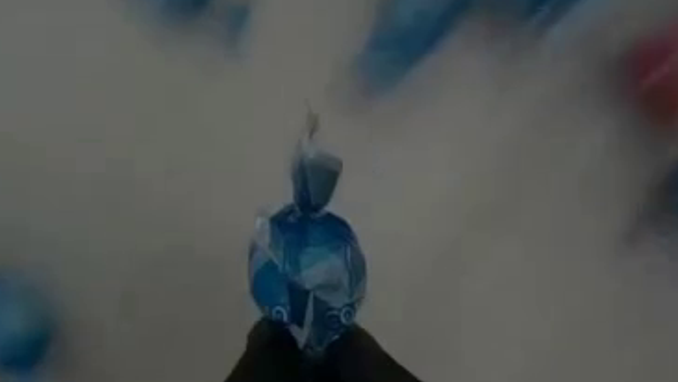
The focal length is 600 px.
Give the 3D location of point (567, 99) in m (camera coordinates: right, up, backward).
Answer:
(0.072, 0.029, -0.207)

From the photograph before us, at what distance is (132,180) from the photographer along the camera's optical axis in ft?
0.554

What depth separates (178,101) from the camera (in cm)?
17.6

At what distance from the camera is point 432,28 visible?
19.9 centimetres

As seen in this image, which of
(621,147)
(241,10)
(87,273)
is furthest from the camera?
(621,147)

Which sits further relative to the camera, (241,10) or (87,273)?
(241,10)

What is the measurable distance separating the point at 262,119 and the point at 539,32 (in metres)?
0.095

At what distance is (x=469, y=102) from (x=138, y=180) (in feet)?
0.345

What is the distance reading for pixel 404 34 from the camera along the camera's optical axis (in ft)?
0.643

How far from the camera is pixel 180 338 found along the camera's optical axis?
16.5 cm

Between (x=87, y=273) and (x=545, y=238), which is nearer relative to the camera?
(x=87, y=273)

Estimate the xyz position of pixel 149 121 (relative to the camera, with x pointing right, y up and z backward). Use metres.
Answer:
(-0.056, 0.020, -0.173)

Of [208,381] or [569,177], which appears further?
[569,177]

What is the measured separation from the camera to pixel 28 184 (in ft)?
0.530

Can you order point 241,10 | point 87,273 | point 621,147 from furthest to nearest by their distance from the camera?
point 621,147 > point 241,10 > point 87,273

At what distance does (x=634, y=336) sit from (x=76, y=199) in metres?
0.177

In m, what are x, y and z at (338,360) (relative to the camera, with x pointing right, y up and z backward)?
(0.000, -0.024, -0.085)

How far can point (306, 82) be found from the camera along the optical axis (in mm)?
186

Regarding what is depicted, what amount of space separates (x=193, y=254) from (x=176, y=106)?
0.044 metres

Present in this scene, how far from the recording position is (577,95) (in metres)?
0.208

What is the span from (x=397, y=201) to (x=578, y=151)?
6.3 centimetres

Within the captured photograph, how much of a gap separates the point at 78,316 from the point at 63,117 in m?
0.057

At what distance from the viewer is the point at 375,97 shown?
0.626 feet
